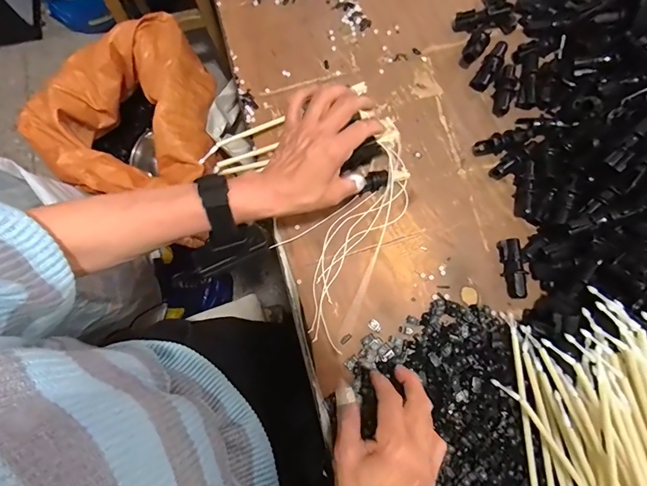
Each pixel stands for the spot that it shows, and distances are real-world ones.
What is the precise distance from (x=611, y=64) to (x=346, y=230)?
0.351 m

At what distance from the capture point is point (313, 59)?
1.629ft

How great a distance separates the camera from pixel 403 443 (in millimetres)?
292

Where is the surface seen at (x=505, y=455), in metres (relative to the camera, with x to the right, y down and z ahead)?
(0.182, 0.212, 0.377)

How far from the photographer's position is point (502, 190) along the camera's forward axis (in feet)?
1.508

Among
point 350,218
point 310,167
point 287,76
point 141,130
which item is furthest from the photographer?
point 141,130

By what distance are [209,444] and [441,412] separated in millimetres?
229

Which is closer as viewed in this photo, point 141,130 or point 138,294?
point 138,294

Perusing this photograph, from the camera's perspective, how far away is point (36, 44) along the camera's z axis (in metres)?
1.288

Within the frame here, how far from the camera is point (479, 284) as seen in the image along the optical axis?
43.2cm

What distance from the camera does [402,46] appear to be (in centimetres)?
50.4

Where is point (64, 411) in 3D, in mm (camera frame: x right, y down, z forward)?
(-134, 87, 195)

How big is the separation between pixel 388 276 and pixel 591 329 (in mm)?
197

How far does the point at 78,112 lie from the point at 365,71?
58.3cm

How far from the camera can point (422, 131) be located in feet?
1.561

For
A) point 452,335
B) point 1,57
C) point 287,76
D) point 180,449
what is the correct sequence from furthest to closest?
point 1,57
point 287,76
point 452,335
point 180,449

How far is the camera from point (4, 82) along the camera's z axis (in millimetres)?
1255

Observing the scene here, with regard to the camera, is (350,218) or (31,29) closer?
(350,218)

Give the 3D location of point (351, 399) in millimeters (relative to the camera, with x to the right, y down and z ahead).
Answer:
(24, 136, 329)

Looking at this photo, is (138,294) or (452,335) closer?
(452,335)

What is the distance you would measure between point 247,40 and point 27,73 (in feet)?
3.965

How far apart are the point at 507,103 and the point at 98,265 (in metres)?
0.480

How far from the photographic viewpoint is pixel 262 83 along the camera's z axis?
0.489 m
